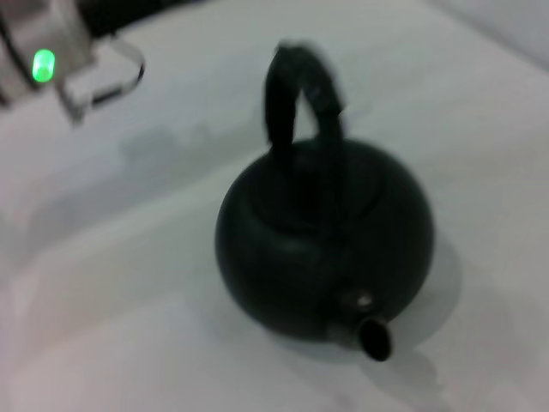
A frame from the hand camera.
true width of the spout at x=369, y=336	0.6 inches
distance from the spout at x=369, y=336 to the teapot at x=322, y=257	1.7 inches
